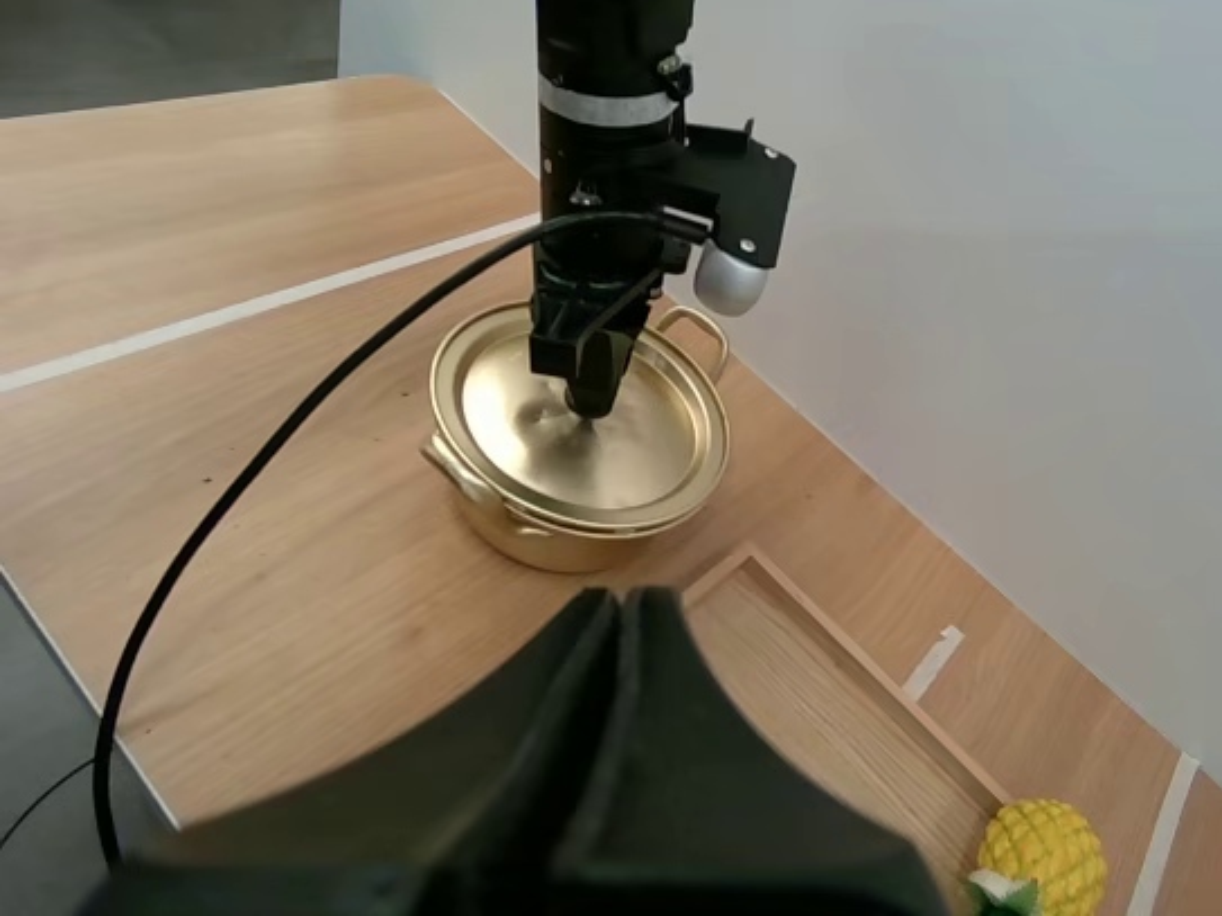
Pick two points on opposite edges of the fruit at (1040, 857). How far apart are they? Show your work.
Physical size ~ 5.8 cm
Endpoints: (980, 857), (1103, 857)
Size in pixels = 1103 - 980 = 123 px
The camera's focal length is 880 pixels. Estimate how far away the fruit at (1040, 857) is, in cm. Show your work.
Distance from the camera = focal length * physical size / size in pixels = 880 * 5.8 / 123 = 41.5 cm
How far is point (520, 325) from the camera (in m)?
0.515
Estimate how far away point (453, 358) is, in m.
0.477
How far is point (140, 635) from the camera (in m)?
0.372
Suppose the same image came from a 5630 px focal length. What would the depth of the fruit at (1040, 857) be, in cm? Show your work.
Distance from the camera = focal length * physical size / size in pixels = 5630 * 5.8 / 123 = 265.5 cm
